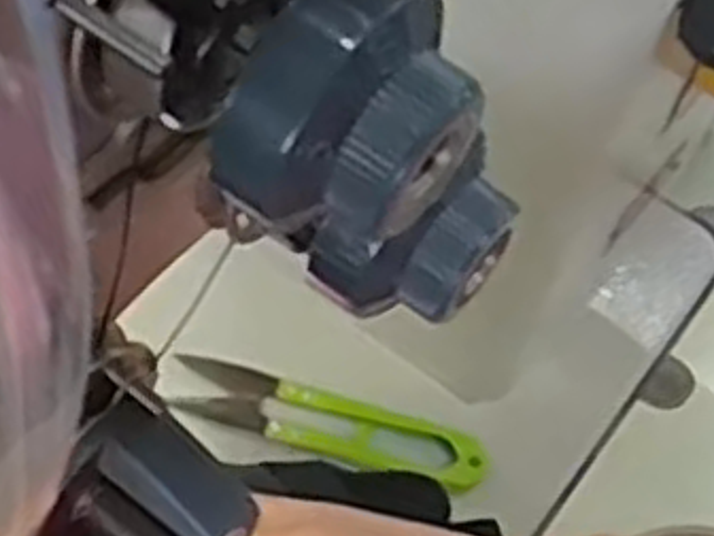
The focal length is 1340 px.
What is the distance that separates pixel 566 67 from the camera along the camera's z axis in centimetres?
37.3

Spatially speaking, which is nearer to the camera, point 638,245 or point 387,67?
point 387,67

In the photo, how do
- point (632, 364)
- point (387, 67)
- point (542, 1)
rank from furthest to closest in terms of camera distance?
point (632, 364), point (542, 1), point (387, 67)

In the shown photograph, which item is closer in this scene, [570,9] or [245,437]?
[570,9]

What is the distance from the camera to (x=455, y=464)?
0.488 metres

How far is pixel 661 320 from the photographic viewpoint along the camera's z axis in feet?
1.813

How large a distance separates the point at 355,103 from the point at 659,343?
46.8 centimetres

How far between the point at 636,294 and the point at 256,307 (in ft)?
0.526

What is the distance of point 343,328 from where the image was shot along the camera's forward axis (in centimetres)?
51.1

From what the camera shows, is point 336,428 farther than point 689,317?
No

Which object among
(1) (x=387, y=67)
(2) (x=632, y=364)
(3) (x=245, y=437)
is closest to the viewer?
(1) (x=387, y=67)

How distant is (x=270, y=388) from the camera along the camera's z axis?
1.650ft

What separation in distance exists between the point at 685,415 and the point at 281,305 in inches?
6.37

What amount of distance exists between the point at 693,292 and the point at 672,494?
9.1 centimetres

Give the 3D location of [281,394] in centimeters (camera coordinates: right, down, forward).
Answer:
(-2.8, 4.7, 50.0)

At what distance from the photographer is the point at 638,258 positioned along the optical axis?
1.889 ft

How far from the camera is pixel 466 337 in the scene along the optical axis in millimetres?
514

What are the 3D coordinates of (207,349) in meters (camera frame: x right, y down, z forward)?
(-0.057, 0.031, 0.512)

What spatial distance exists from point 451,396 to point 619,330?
3.16 inches

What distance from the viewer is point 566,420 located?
518 millimetres

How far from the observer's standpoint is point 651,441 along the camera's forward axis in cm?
52.5

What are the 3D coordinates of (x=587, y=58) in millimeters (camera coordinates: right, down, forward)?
(64, -58, 372)

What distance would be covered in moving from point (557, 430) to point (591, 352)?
0.126ft
